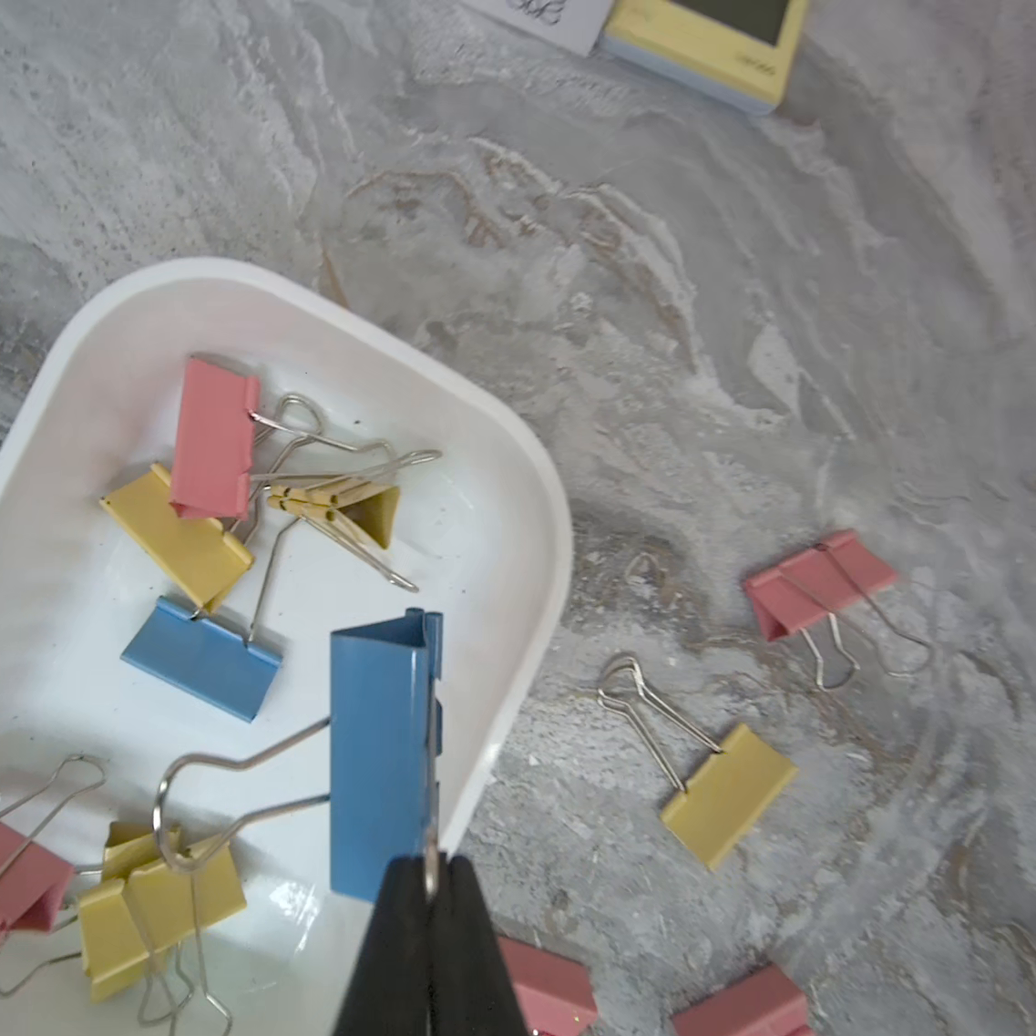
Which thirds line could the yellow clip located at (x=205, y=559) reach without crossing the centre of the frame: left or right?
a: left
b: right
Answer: a
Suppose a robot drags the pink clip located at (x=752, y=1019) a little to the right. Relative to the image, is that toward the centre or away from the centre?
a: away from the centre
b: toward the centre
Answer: a
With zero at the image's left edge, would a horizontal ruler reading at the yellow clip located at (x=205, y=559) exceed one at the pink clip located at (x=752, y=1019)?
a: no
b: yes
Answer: a
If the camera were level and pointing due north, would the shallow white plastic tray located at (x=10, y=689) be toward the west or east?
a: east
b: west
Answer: b
